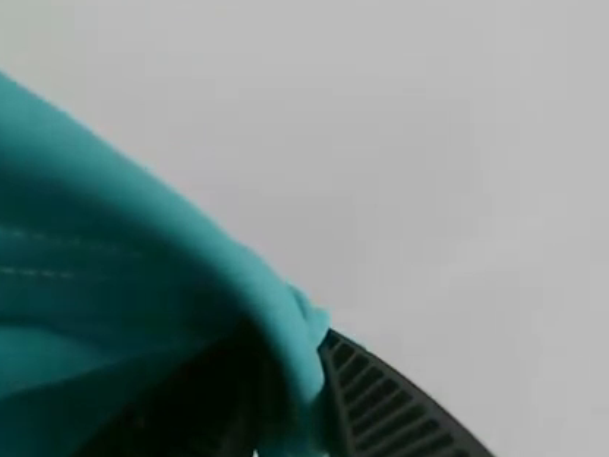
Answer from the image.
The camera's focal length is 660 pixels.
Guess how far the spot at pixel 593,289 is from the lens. 43.1 cm
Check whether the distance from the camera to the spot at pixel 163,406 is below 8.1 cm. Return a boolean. false
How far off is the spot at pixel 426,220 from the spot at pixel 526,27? 14.0 cm
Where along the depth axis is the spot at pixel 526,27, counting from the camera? 41.6 cm
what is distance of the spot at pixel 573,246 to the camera 42.8 cm
